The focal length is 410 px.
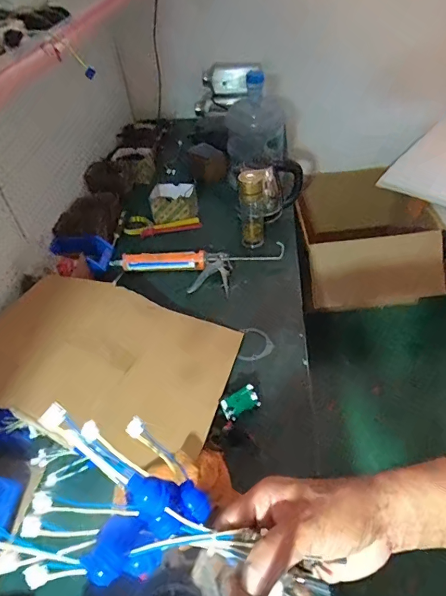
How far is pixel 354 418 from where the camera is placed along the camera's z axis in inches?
58.83

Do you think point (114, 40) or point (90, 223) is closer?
point (90, 223)

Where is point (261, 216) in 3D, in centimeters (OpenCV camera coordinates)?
(12.2, -25.7, 129.2)

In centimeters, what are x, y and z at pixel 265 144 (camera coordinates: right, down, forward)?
(14.5, -52.1, 139.5)

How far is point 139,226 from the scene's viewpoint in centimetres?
144.4

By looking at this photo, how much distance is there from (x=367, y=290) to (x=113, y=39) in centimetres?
152.4

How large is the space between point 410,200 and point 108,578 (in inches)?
86.11

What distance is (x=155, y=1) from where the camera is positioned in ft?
4.730

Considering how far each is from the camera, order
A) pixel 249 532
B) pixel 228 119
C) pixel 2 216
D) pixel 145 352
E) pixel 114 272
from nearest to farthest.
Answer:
pixel 249 532 → pixel 145 352 → pixel 2 216 → pixel 114 272 → pixel 228 119

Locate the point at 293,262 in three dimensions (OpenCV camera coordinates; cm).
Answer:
(20.9, -10.4, 121.5)

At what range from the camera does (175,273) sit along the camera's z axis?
4.055ft

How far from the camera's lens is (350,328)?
1.893 metres

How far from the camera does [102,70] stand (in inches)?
72.44

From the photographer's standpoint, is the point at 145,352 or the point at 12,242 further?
the point at 12,242

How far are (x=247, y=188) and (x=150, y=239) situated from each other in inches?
16.59

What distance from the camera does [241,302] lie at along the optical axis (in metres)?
1.170

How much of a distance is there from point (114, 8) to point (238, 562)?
1.859 meters

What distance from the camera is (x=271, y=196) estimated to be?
1.369 meters

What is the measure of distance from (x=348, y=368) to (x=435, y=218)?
2.449 feet

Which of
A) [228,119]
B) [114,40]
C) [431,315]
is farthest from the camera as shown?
[431,315]

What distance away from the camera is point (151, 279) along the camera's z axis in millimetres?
1245

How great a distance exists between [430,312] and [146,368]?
1.508m

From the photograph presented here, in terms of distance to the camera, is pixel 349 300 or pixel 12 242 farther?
pixel 349 300
